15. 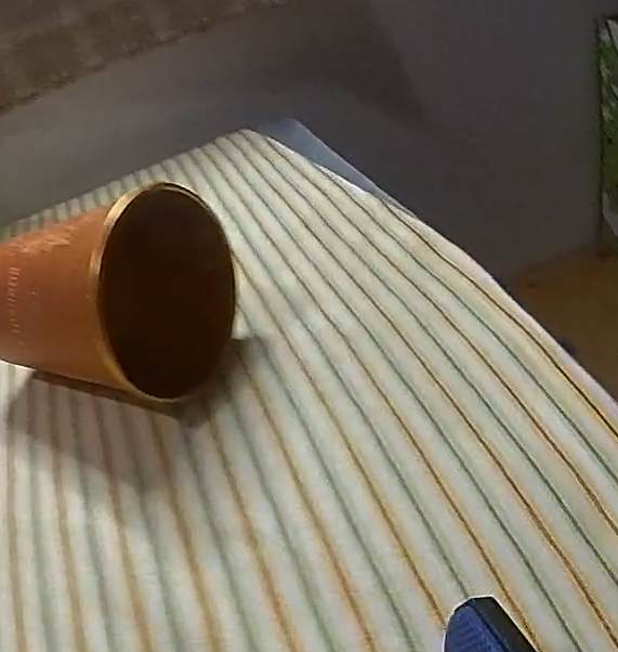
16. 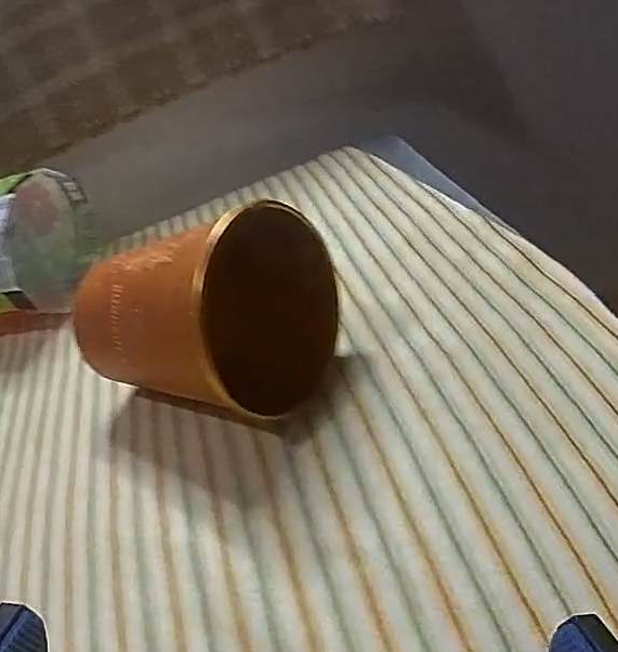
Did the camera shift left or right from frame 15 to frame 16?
Left
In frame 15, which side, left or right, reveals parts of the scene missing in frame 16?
Right
